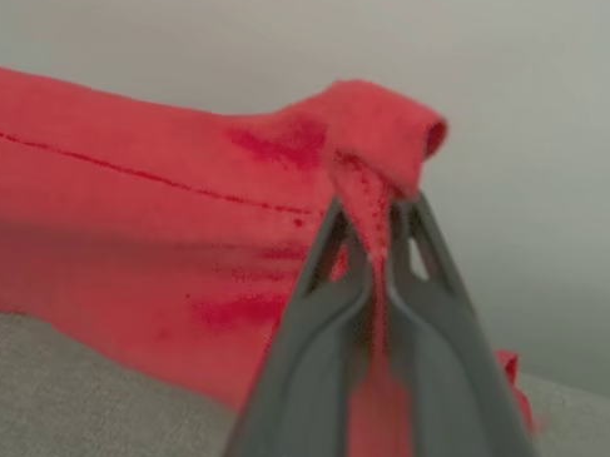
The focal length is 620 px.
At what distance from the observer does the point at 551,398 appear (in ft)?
0.945

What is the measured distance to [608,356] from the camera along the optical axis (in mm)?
450

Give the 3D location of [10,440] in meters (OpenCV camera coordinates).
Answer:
(-0.113, 0.081, 0.256)

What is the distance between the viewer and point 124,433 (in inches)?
10.16

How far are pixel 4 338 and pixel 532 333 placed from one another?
350 mm

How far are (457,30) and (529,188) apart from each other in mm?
115

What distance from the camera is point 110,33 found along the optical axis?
362mm

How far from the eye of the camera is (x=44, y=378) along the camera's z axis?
276 mm

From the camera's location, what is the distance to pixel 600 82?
0.293 metres

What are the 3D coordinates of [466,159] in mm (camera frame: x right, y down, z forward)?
(97, -41, 357)

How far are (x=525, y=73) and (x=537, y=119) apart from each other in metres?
0.031

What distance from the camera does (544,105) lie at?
0.314 meters

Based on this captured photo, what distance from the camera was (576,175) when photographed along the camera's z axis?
0.342 meters

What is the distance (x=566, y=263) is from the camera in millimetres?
397

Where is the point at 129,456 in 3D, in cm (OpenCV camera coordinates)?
(-6.7, 8.7, 25.1)
